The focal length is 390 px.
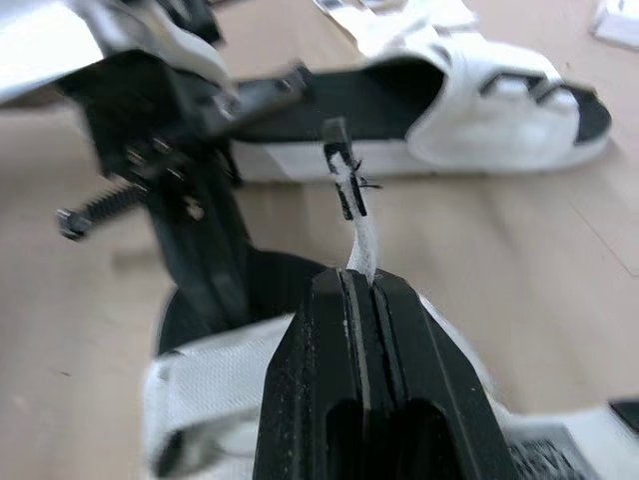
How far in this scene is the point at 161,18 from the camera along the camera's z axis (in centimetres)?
12.5

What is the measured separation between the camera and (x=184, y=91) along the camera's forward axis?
12.9cm

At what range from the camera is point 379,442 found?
0.193 feet

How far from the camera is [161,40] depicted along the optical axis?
0.12m

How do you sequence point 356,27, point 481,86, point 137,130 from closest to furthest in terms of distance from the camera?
1. point 137,130
2. point 481,86
3. point 356,27

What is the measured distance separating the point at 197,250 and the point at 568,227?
0.20 m

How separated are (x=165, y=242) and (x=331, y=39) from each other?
0.915 feet

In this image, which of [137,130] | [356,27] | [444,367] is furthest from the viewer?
[356,27]

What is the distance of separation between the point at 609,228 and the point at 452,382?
0.703 feet

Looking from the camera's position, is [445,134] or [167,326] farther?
[445,134]

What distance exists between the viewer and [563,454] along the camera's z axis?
7.1 cm

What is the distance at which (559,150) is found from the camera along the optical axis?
22.0 centimetres

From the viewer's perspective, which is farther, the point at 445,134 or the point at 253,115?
the point at 445,134

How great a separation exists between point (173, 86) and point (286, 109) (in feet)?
0.13

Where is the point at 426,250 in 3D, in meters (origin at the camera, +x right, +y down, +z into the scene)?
(0.055, 0.005, 0.202)

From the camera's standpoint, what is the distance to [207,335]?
13.1 centimetres

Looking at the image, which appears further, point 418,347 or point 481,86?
point 481,86

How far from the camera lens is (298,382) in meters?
0.06

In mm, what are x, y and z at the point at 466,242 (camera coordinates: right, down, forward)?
(77, 0, 205)

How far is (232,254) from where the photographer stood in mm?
138

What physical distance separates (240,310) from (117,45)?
0.09 m

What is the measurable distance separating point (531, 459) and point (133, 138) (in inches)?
5.21

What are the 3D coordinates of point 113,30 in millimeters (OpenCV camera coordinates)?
(-56, -57, 104)
